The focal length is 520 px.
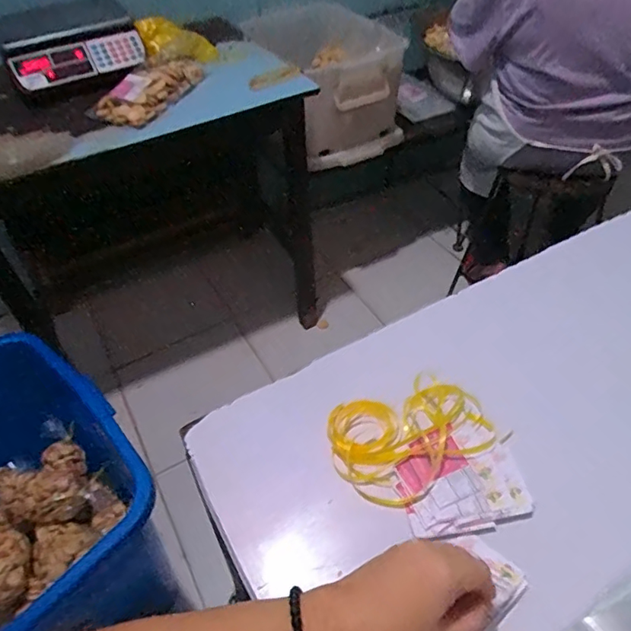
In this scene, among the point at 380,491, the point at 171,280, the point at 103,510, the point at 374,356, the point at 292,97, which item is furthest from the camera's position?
the point at 171,280

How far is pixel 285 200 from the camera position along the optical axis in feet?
4.986

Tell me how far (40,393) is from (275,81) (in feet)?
2.732

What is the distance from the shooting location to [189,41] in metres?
1.263

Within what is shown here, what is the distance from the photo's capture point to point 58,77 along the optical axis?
1.149 meters

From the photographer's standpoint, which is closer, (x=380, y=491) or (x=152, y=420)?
(x=380, y=491)

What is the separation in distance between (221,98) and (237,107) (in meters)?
0.038

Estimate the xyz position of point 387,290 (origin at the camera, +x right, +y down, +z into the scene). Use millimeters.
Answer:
(266, -94, 1950)

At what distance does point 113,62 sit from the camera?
1.164 meters

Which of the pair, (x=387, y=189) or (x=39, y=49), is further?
(x=387, y=189)

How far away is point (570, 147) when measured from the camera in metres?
1.212

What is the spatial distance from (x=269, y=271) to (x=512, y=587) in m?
1.322

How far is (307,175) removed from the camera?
1468 mm

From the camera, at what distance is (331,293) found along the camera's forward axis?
6.240 ft

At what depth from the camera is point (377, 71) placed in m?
1.325

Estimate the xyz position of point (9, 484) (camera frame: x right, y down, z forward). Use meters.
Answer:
(-0.605, 0.334, 1.014)

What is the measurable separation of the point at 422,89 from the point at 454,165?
273 mm

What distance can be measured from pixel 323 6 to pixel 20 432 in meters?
1.309

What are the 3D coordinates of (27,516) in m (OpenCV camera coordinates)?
(-0.566, 0.395, 1.009)

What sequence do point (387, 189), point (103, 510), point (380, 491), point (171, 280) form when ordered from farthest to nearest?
point (387, 189) → point (171, 280) → point (103, 510) → point (380, 491)

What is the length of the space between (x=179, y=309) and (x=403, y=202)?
2.784 feet

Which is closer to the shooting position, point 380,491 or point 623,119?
point 380,491

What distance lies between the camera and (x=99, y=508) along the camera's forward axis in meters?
1.021
